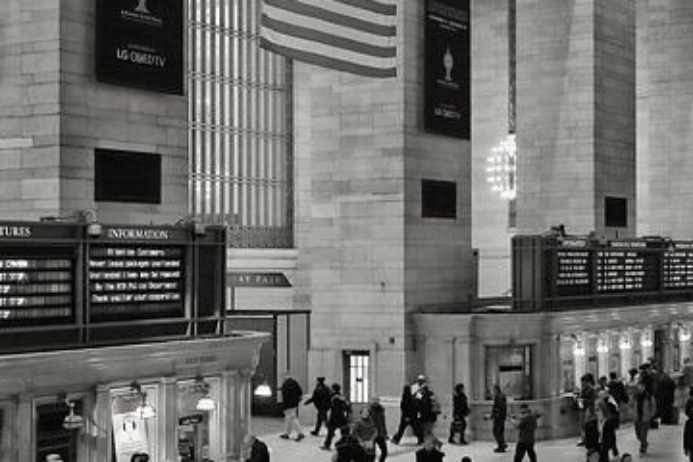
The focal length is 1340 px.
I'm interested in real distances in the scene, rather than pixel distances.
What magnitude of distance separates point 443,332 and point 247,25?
1263 centimetres

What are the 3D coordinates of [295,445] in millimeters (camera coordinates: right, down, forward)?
(-845, 3593, 22701)

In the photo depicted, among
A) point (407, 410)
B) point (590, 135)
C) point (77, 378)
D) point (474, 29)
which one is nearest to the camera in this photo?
point (77, 378)

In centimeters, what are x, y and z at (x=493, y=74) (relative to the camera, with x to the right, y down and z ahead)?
(446, -476, 4043)

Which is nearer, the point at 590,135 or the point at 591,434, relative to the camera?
the point at 591,434

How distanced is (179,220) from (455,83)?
804 centimetres

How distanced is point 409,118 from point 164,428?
9754 mm

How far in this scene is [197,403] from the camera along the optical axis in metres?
16.7

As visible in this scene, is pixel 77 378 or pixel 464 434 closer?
pixel 77 378

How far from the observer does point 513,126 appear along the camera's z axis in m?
39.5

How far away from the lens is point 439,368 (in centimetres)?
2403

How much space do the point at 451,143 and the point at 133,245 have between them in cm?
1039

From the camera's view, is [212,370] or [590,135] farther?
[590,135]

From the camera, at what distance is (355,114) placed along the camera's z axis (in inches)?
969

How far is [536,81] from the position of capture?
3208 cm

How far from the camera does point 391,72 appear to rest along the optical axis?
21243 mm

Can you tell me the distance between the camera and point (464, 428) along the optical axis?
22.9m

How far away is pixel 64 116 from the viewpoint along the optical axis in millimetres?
17594

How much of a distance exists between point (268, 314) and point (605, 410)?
28.7 feet

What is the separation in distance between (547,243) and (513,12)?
16.1m

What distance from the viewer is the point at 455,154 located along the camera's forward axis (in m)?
25.6

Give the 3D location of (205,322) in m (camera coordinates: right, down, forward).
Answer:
(-1.80, 1.16, 17.35)

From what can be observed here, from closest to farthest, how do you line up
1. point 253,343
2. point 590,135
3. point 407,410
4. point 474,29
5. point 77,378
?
point 77,378
point 253,343
point 407,410
point 590,135
point 474,29
